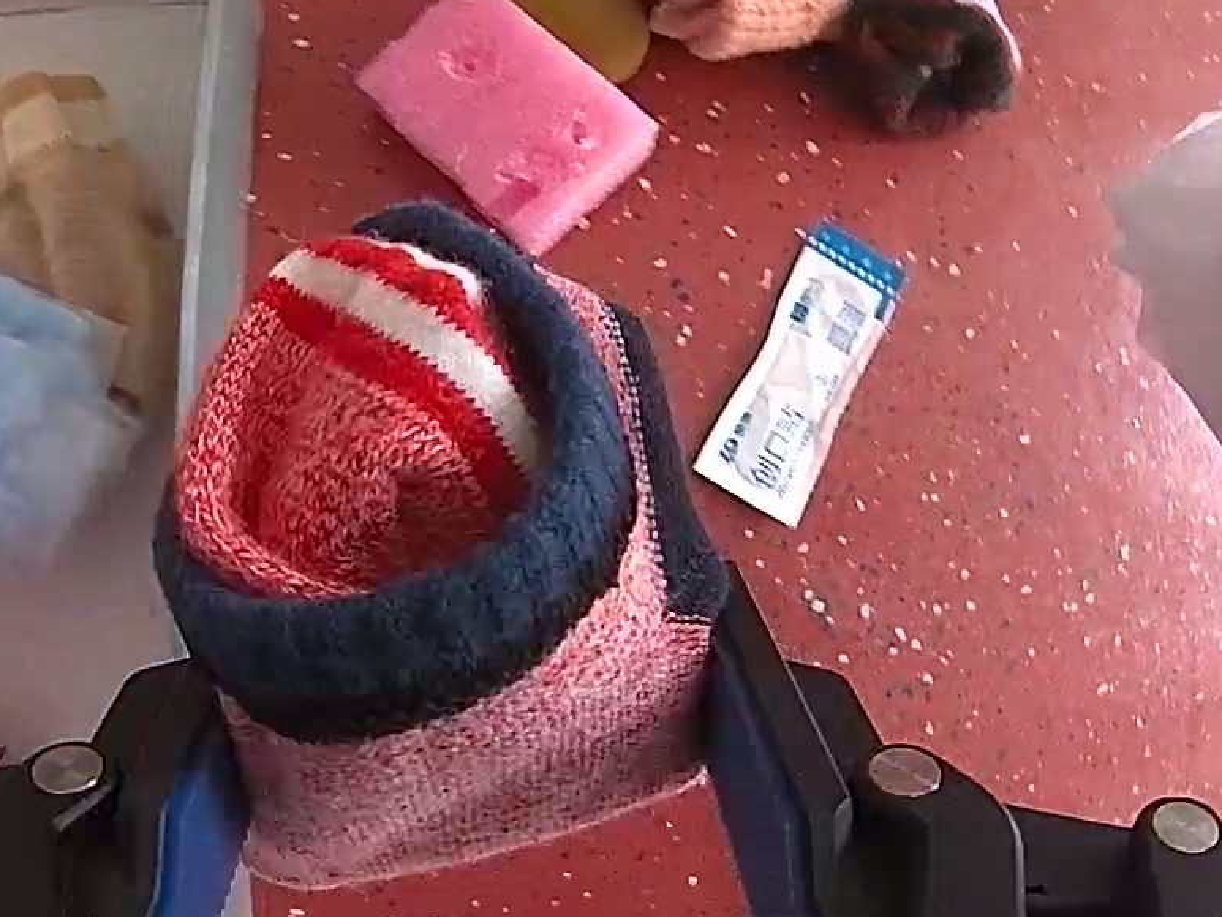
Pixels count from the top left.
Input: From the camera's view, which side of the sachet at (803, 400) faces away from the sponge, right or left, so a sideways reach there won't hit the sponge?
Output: Right.
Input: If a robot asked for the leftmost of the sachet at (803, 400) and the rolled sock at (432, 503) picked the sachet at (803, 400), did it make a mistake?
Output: Yes.
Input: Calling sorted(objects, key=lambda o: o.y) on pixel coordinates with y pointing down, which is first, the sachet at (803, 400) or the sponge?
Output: The sponge.
